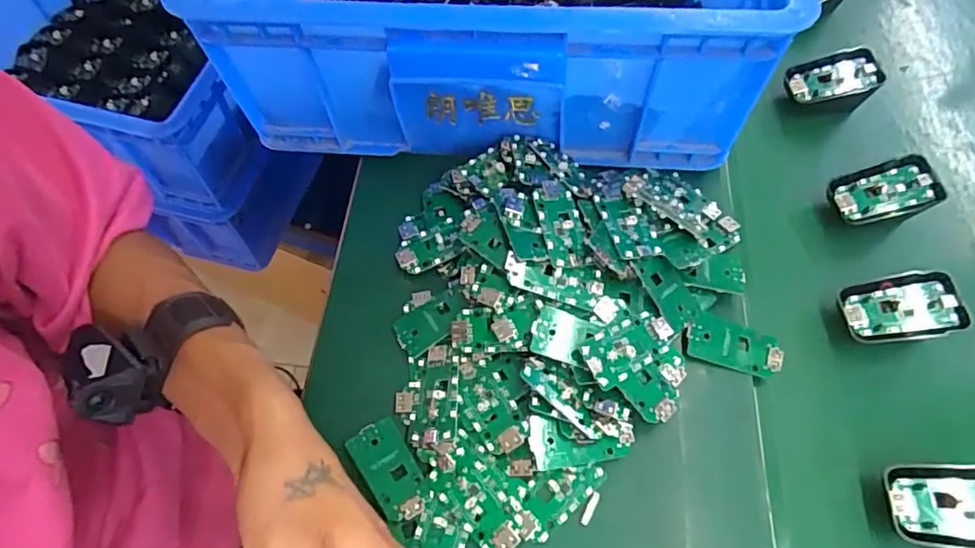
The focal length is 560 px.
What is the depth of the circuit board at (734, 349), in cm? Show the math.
Opposite edges: (686, 330), (783, 364)
Actual size ≈ 6.8 cm
Size in pixels = sqrt((783 - 686)^2 + (364 - 330)^2) = 103 px
Distance from the camera = focal length * actual size / size in pixels = 560 * 6.8 / 103 = 37.0 cm
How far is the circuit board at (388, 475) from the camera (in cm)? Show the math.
Opposite edges: (361, 429), (410, 519)
Actual size ≈ 6.3 cm
Size in pixels = sqrt((410 - 361)^2 + (519 - 429)^2) = 102 px
Distance from the camera = focal length * actual size / size in pixels = 560 * 6.3 / 102 = 34.6 cm
